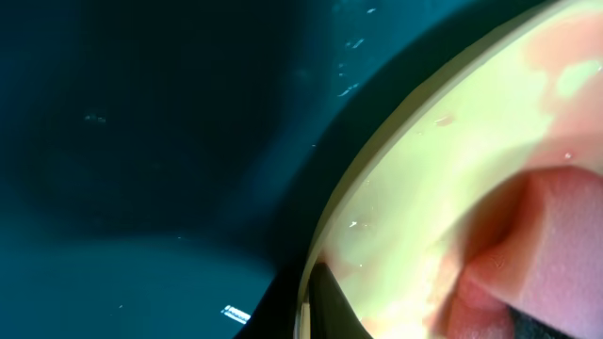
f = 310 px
If I'm looking through this camera, how far away is the surface at (249, 20)?
(a) 103 mm (b) 170 mm (c) 63 mm
c
distance camera the surface at (431, 65)
(a) 8 mm (b) 75 mm (c) 36 mm (d) 17 mm
b
What's the front-to-back distance from the surface at (515, 84) to the surface at (424, 319), relative to the camera?
(a) 28 mm (b) 54 mm
a
